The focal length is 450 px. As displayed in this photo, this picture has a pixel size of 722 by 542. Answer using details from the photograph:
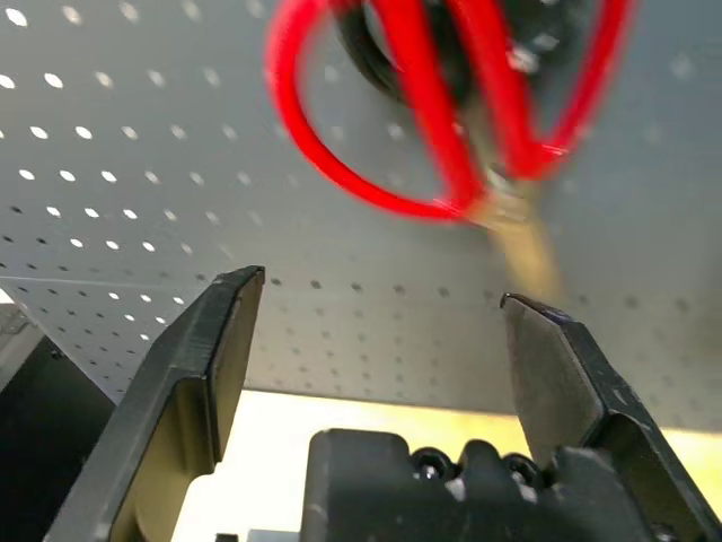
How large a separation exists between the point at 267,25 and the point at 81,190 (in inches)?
5.25

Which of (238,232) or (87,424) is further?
(87,424)

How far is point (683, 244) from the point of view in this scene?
7.35 inches

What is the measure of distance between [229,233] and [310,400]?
177 mm

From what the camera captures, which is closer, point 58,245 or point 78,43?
point 78,43

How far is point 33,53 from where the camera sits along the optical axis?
166mm

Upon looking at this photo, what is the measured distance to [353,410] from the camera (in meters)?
0.341

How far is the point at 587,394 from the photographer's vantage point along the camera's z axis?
0.255 ft

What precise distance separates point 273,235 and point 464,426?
200mm

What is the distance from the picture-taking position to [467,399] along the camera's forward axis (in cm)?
31.4

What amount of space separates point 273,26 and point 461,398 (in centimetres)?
25.9

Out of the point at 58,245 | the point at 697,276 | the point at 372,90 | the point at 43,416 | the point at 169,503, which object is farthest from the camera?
the point at 43,416

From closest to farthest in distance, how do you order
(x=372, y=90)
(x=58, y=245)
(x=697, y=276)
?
(x=372, y=90), (x=697, y=276), (x=58, y=245)

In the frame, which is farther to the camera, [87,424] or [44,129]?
[87,424]

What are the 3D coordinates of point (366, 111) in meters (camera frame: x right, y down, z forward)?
(0.003, -0.060, 0.163)

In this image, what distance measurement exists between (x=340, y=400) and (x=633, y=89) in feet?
0.915

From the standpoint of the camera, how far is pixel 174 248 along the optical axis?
24.1cm

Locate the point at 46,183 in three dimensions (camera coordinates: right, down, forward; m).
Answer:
(-0.152, -0.045, 0.218)

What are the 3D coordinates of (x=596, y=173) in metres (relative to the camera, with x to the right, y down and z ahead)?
(0.092, -0.039, 0.168)

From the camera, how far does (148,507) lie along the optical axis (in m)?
0.068

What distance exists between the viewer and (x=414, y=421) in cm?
32.7

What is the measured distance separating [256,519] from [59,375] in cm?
42.4

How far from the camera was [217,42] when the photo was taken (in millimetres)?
153
